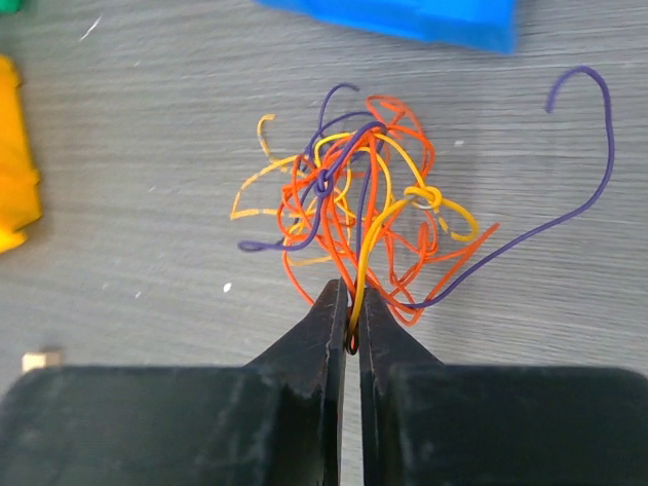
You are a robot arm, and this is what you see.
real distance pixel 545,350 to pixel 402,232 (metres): 0.097
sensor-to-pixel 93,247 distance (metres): 0.360
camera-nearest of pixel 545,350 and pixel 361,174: pixel 545,350
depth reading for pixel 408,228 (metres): 0.248
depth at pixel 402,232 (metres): 0.250
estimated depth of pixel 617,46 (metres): 0.203
